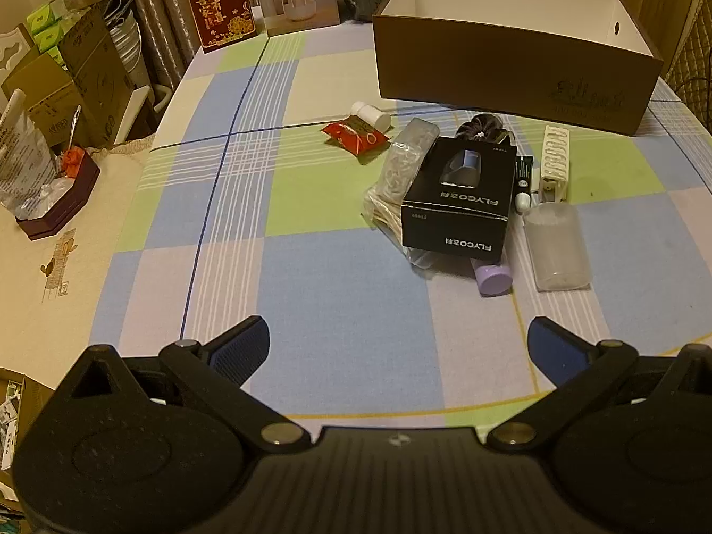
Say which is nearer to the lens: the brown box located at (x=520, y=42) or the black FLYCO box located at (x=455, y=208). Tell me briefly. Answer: The black FLYCO box is closest.
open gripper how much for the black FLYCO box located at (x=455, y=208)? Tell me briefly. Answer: Maybe 7.7 cm.
